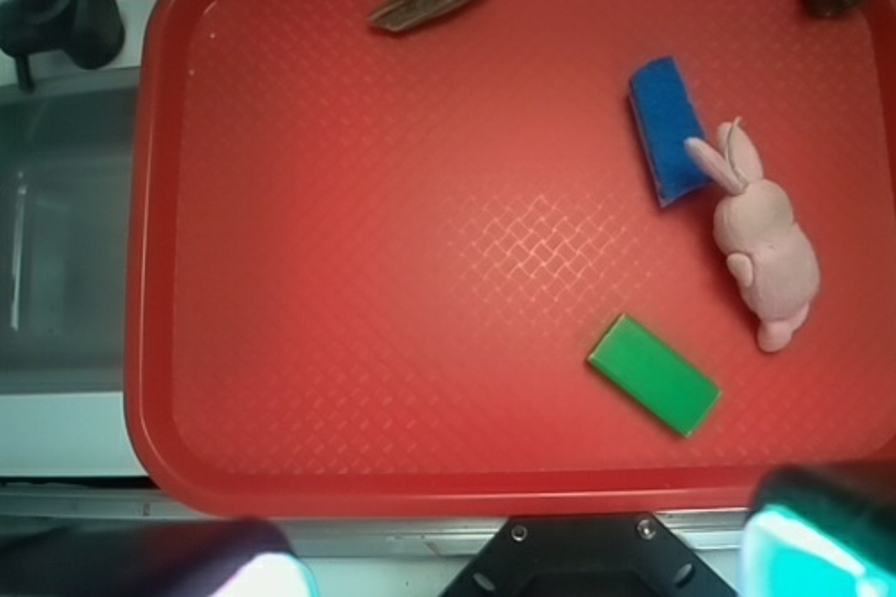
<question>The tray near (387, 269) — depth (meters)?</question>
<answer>0.30 meters.</answer>
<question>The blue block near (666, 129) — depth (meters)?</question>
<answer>0.29 meters.</answer>
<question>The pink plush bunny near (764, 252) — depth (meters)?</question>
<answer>0.27 meters.</answer>
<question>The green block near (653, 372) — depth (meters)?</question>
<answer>0.29 meters.</answer>
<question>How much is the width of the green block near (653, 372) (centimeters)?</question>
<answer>3 centimeters.</answer>
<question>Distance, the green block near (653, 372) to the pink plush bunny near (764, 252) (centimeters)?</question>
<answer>8 centimeters.</answer>
